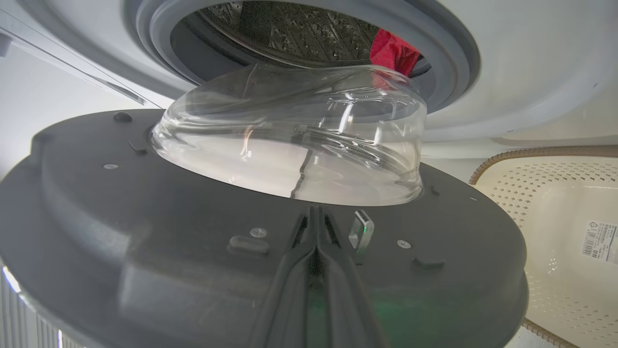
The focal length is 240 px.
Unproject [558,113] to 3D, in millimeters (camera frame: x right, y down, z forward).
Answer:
(262, -83, 234)

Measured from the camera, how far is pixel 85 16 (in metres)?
0.198

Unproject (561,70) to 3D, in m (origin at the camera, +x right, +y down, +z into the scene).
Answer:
(0.196, -0.094, 0.170)

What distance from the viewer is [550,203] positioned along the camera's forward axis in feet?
1.091

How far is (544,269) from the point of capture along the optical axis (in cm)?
33.8

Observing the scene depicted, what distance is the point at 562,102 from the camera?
214mm

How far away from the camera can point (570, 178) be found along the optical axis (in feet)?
1.015

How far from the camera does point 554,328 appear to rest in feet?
0.939

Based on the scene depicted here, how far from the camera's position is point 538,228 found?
34.0 cm

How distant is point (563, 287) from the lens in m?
0.323

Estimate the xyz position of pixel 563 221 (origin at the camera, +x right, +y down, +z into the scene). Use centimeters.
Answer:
(37.8, 4.3, 33.2)

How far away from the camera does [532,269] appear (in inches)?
13.54
